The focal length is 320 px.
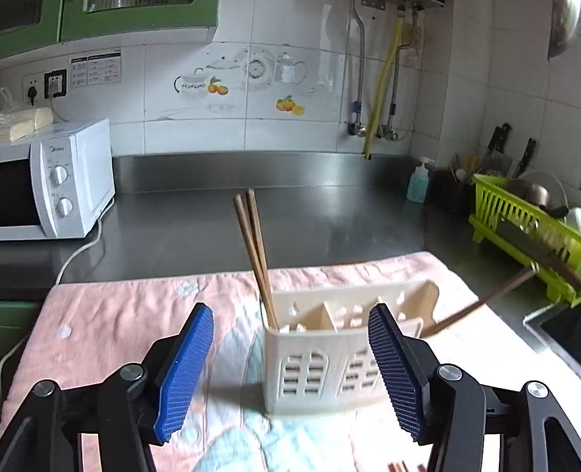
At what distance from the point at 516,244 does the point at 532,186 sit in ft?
0.62

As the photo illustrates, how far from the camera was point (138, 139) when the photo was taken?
2.941ft

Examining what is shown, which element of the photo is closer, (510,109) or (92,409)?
(92,409)

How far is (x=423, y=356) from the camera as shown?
84 mm

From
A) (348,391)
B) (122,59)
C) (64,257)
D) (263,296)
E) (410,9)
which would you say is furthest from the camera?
(410,9)

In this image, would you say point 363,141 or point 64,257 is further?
point 363,141

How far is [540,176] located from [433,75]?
0.53 meters

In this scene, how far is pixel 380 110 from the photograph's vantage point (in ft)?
3.46

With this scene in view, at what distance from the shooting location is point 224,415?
0.32 meters

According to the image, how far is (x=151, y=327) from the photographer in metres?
0.42

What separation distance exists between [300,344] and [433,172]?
979 mm

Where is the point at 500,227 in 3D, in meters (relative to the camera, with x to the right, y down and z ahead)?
(0.541, -0.018, 0.694)

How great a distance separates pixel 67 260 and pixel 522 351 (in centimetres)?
85.1

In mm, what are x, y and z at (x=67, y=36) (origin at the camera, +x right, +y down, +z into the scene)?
(-481, -423, 457)

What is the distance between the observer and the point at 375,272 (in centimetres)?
60.4

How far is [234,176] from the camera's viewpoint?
1.02m

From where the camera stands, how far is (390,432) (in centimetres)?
30.1

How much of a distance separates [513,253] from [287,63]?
2.846 ft

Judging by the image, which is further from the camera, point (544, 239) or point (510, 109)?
point (510, 109)

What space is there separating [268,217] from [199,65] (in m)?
0.52

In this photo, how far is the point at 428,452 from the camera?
273 millimetres

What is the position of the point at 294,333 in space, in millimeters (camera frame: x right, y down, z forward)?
(3, 81, 257)

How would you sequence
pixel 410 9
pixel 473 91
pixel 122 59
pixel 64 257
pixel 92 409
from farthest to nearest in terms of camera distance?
pixel 473 91, pixel 410 9, pixel 122 59, pixel 64 257, pixel 92 409
